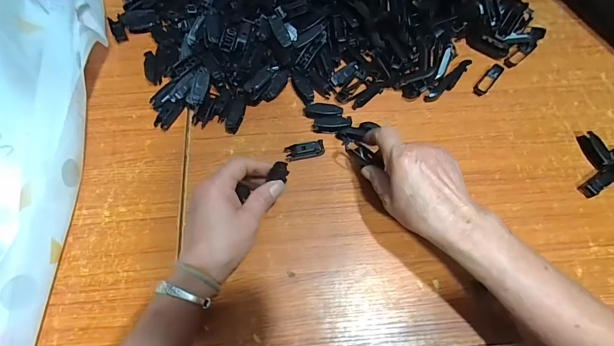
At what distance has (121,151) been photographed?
41.1cm

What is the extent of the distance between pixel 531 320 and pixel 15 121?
0.549 metres

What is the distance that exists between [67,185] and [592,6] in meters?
0.752

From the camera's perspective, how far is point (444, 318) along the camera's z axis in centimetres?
34.6

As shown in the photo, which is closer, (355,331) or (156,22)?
(355,331)

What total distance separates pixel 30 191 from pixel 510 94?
0.598 meters

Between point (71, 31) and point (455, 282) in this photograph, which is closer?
point (455, 282)

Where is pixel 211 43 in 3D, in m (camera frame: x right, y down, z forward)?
(-0.119, -0.161, 0.410)

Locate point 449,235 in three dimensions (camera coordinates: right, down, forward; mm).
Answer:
(123, 54, 287)

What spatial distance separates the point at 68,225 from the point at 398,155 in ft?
1.199

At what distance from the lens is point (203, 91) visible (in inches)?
16.54

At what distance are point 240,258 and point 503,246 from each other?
228 millimetres

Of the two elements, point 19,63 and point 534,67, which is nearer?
point 19,63

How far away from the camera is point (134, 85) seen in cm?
45.2

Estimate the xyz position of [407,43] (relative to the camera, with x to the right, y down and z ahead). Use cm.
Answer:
(13.4, -17.3, 44.5)

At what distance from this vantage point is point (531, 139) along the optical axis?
1.434ft

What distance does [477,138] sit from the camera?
0.439 meters

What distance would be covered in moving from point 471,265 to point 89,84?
0.507 meters

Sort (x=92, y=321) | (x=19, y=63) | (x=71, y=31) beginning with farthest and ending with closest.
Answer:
(x=71, y=31) > (x=19, y=63) > (x=92, y=321)

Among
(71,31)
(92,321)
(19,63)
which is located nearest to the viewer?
(92,321)

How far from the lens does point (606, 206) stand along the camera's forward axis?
399 mm

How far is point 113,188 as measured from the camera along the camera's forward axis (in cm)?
39.3

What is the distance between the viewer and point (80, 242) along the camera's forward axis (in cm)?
36.7
